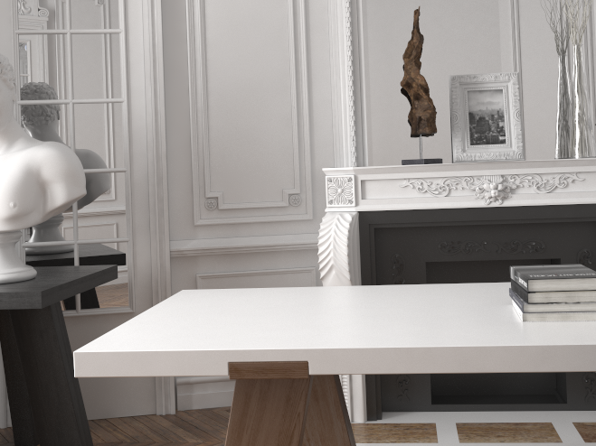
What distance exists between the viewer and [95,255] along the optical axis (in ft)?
12.6

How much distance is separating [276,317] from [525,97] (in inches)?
86.6

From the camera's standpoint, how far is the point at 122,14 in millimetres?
3770

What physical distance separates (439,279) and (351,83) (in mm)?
1059

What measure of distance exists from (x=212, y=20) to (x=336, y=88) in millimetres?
701

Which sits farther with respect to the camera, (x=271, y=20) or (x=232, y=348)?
(x=271, y=20)

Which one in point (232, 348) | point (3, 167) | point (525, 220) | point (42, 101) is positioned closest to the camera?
point (232, 348)

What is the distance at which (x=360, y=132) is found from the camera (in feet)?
12.9

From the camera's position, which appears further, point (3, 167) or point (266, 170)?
point (266, 170)

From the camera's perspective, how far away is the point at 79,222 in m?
3.82

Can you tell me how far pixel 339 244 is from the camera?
352 cm

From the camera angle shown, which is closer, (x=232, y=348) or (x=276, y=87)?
(x=232, y=348)

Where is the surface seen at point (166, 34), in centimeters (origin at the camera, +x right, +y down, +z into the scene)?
(-64, -92, 387)

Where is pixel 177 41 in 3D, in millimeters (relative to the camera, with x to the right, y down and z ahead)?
(-591, -889, 3879)

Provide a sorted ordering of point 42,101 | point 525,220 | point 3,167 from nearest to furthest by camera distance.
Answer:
point 3,167
point 525,220
point 42,101

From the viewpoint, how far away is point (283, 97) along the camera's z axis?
397 centimetres

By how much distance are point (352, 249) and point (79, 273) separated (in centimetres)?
116

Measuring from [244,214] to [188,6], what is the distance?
1061 mm

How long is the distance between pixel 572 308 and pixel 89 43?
268 centimetres

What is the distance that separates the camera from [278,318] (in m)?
2.16

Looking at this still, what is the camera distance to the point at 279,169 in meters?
3.99

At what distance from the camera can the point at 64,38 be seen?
375 cm

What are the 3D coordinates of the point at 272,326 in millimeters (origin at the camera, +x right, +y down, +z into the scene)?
(-63, 260, 2055)
